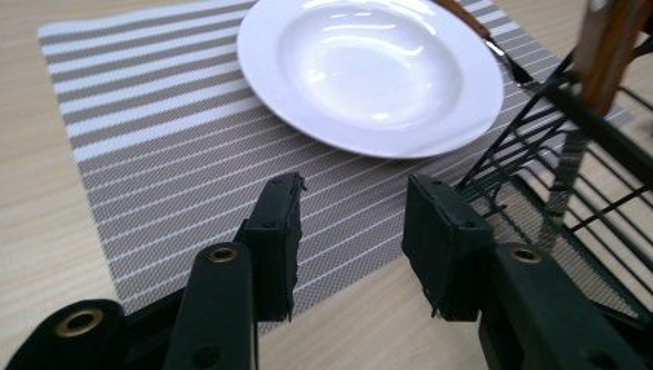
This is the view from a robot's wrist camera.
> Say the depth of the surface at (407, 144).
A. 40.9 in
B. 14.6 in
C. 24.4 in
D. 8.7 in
D
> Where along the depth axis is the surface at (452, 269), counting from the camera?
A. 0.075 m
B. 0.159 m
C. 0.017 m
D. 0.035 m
A
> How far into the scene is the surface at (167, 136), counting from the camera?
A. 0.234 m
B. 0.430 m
A
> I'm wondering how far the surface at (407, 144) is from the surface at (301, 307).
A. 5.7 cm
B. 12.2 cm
B
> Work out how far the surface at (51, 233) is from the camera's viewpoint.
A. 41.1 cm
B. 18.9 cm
B
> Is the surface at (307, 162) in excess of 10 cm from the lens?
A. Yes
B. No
A
